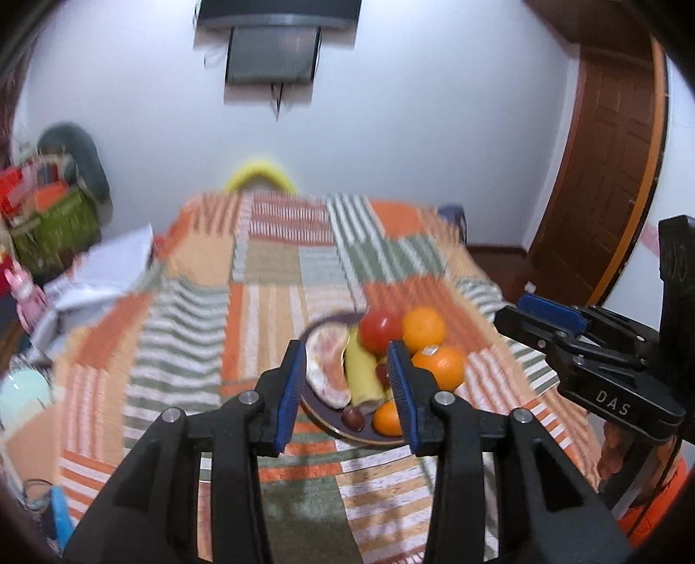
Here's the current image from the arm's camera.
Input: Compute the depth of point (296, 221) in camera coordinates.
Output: 554 millimeters.
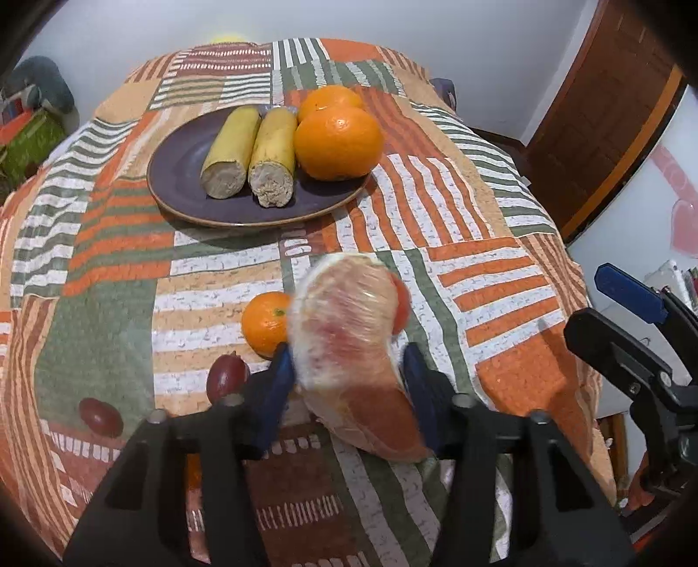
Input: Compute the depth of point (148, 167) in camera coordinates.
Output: 157 millimeters.
